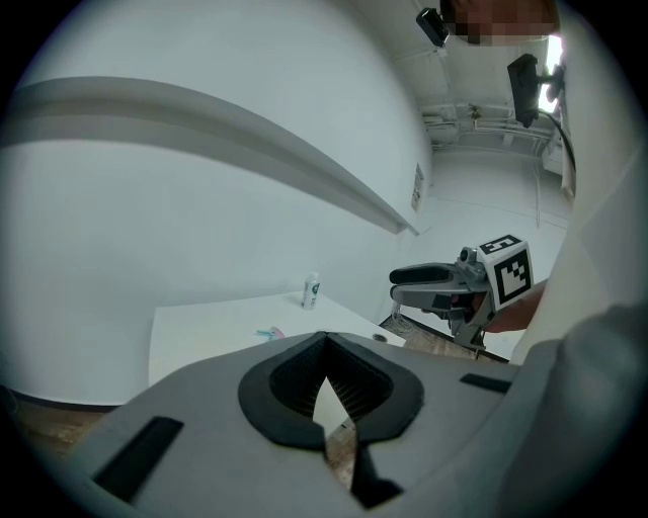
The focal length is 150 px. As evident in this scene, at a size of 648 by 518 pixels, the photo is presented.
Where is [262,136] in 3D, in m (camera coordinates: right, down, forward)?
(-0.268, -0.528, 0.518)

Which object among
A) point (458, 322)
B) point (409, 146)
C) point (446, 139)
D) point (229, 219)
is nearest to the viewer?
point (458, 322)

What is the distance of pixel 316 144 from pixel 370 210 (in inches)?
32.19

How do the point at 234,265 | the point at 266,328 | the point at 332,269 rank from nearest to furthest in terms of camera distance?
the point at 266,328 < the point at 234,265 < the point at 332,269

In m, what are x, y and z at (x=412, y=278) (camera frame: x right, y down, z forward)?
(0.153, 0.033, 0.248)

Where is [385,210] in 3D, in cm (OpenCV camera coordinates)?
(57.6, -47.8, 139.3)

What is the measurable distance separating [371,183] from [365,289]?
104.8 cm

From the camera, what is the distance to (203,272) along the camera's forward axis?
53.1cm

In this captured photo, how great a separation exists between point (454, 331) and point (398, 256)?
1.881m

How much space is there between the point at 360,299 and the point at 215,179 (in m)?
1.537

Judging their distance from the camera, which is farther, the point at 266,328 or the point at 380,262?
the point at 380,262

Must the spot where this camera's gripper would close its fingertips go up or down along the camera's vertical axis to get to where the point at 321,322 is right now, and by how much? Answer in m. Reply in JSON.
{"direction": "down", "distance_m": 0.213}

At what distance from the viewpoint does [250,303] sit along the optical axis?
63.7 centimetres

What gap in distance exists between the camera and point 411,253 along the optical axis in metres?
2.302

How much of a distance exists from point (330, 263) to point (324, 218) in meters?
0.325

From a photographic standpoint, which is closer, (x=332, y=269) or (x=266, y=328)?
(x=266, y=328)

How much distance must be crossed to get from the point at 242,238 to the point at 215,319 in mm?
350

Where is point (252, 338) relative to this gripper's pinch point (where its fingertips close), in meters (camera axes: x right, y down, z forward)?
(-0.243, 0.200, 0.324)

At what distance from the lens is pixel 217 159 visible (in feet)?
1.499

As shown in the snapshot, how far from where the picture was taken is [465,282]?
0.528 ft

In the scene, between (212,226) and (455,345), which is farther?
(455,345)

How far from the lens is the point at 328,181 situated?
34.28 inches

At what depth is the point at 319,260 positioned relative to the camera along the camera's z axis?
0.991m

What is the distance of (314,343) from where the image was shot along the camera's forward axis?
90mm

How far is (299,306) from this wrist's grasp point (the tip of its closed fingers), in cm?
64.7

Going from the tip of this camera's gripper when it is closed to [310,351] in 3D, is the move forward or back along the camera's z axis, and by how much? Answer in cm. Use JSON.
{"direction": "back", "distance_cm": 2.5}

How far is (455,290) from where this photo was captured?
15.6 cm
